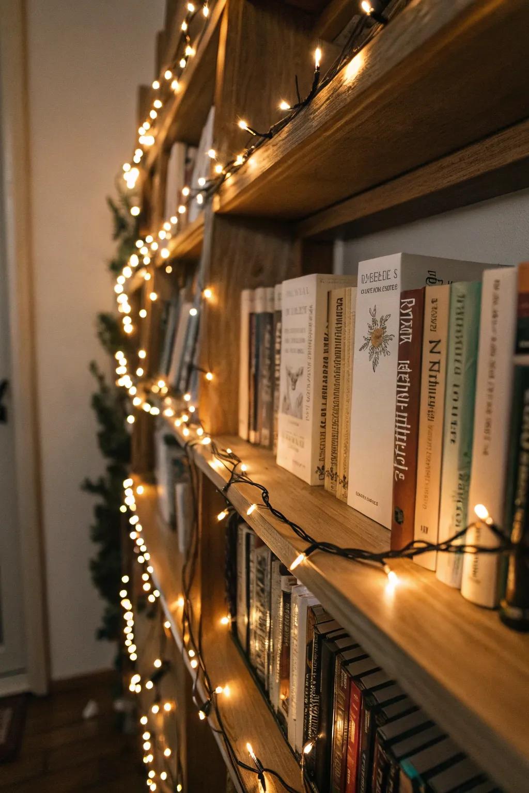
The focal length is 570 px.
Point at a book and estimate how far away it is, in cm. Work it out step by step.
Pixel: (492, 429)
Opposite edges: (480, 605), (501, 267)
Size in pixels = sqrt((501 - 480)^2 + (605 - 267)^2) = 339 px
Physical size: about 20.9 cm
Depth = focal length * physical size / size in pixels = 570 * 20.9 / 339 = 35.1 cm
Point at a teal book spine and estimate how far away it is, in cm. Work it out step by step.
Pixel: (459, 422)
Opposite edges: (450, 584), (469, 282)
Size in pixels = sqrt((469 - 450)^2 + (584 - 282)^2) = 303 px
Physical size: about 20.2 cm
Depth = focal length * physical size / size in pixels = 570 * 20.2 / 303 = 38.0 cm
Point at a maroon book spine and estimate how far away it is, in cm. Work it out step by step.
Pixel: (407, 417)
Opposite edges: (398, 548), (413, 291)
Size in pixels = sqrt((413 - 398)^2 + (548 - 291)^2) = 257 px
Physical size: about 19.0 cm
Depth = focal length * physical size / size in pixels = 570 * 19.0 / 257 = 42.1 cm
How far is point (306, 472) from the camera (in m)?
0.57
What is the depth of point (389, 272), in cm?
44.0
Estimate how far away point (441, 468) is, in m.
0.39
